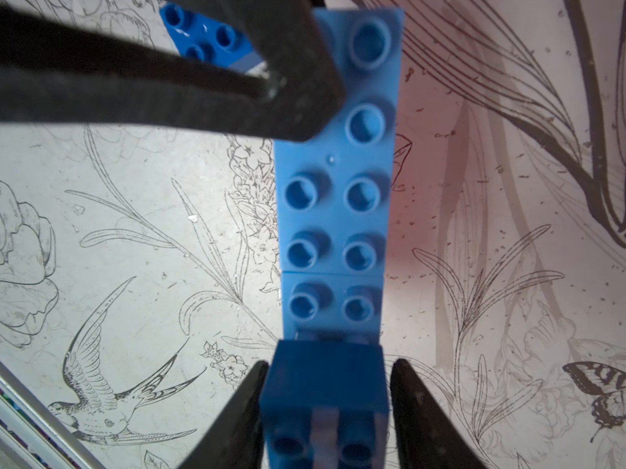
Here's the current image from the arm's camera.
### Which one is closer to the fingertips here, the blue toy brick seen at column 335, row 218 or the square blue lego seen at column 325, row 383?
square blue lego

